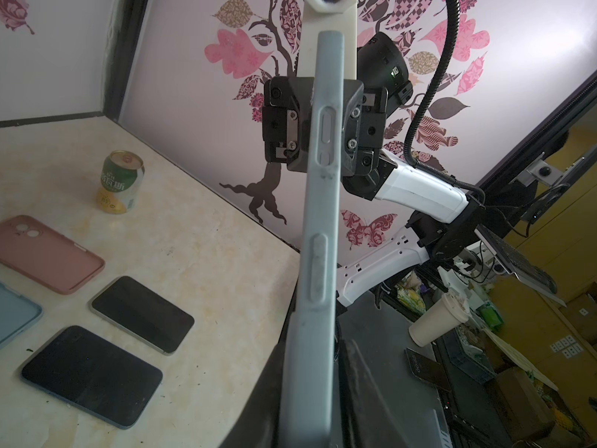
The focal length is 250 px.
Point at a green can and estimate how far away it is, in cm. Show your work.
Position in the image: (124, 170)
Edges: (113, 213), (127, 151)
Size in pixels = sqrt((127 - 113)**2 + (213 - 151)**2) = 64 px
Real size ~ 12.2 cm
Depth = focal length * real size / size in pixels = 250 * 12.2 / 64 = 47.7 cm
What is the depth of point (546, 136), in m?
0.635
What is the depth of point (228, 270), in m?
0.597
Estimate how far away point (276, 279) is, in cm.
66.9
